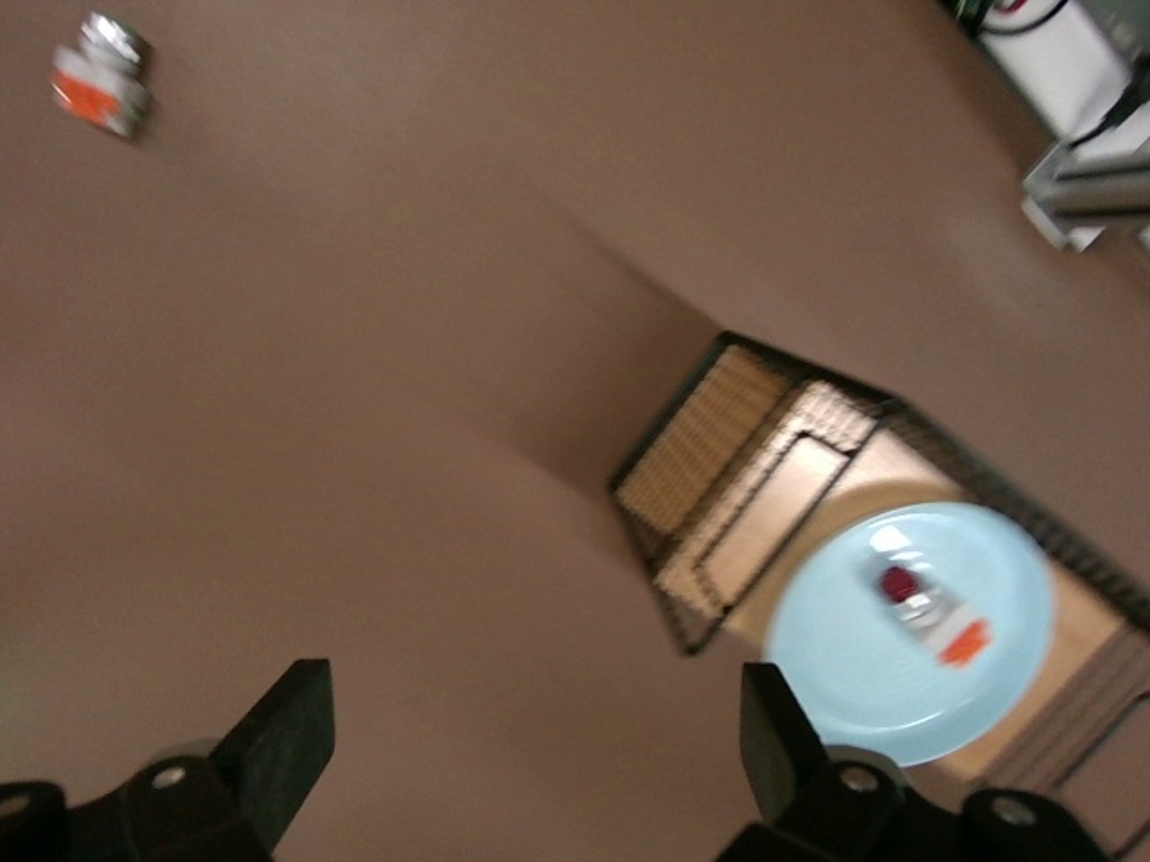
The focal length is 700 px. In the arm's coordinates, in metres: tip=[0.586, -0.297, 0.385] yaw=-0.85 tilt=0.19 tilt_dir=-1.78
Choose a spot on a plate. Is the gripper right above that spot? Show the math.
Plate: at (872, 690)
Spot straight below the gripper: (508, 399)
Error right in the picture ≈ 0.227 m
Error up in the picture ≈ -0.174 m
Picture right, in the arm's axes = (cos(yaw), sin(yaw)) = (cos(-0.85), sin(-0.85)) = (0.660, -0.751)
Picture up, in the arm's axes = (-sin(yaw), cos(yaw)) = (0.751, 0.660)
Move = error right × picture right + error up × picture up = 0.227 × (0.660, -0.751) + (-0.174) × (0.751, 0.660) = (0.019, -0.285) m
Target = tip + move = (0.586, -0.297) + (0.019, -0.285) = (0.605, -0.582) m
Distance to move = √(0.019² + (-0.285)²) = 0.286 m
Lined up (within 0.02 m)? 0.286 ≥ 0.02, so no
